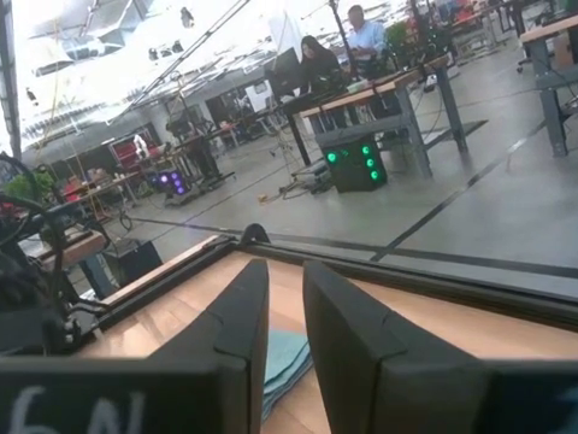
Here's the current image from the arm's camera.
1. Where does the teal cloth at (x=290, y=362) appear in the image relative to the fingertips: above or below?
below
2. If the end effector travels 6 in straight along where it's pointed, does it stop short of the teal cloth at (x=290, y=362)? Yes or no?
yes
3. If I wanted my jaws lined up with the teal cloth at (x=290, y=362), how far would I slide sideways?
0.027 m right
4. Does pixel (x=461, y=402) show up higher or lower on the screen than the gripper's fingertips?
lower
